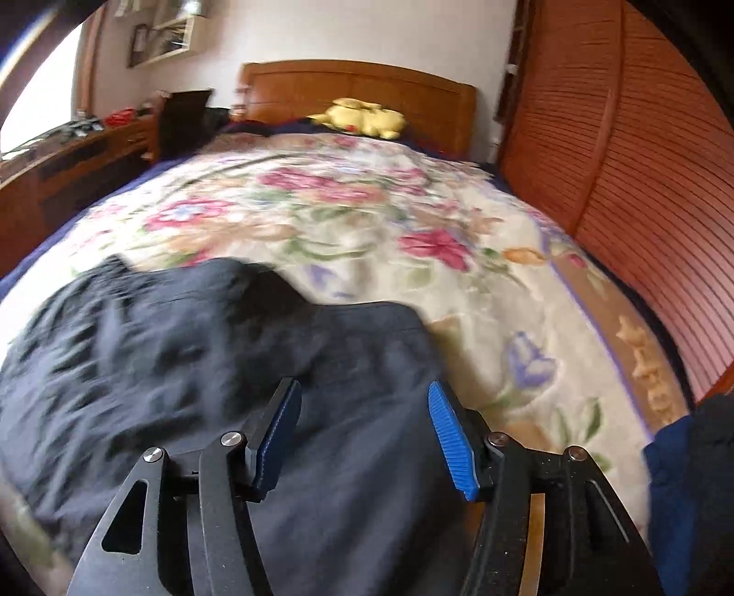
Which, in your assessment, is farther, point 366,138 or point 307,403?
point 366,138

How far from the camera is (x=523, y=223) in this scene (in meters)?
0.560

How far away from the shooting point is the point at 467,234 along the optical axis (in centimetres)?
55.4

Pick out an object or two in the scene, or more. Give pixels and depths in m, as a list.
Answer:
- garment (193, 367): 0.188 m
- bedspread (505, 284): 0.426 m

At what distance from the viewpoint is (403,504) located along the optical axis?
143 millimetres

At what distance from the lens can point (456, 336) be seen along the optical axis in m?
0.324

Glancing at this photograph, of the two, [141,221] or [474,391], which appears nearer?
[474,391]

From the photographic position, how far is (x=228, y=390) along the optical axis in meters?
0.181

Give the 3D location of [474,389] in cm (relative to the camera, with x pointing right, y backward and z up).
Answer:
(11.1, -26.8, -7.7)

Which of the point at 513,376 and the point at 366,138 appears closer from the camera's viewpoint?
the point at 513,376

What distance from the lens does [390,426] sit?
184 mm

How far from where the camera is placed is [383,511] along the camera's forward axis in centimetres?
14.1

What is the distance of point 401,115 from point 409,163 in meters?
0.411

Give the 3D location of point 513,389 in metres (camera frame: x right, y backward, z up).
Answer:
(0.161, -0.272, -0.082)

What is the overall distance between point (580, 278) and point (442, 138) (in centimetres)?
131.8

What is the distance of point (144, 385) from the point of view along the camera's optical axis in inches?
6.80

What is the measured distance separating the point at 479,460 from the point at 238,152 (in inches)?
49.00

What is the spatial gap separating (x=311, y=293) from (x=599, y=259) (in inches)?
29.61
